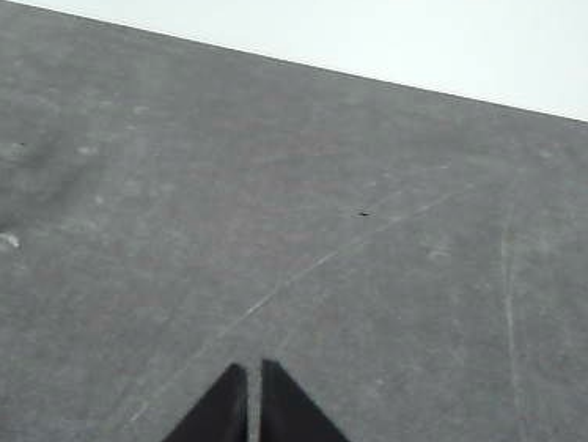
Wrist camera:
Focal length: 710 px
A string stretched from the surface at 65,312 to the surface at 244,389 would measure 0.23 m.
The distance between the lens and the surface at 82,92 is 0.53 m.
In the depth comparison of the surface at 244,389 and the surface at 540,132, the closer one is the surface at 244,389.
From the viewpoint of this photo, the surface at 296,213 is 0.45 m away.
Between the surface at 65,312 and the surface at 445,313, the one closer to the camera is the surface at 65,312.
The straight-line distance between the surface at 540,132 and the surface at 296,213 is 0.34 m.
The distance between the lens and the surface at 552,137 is 0.68 m.
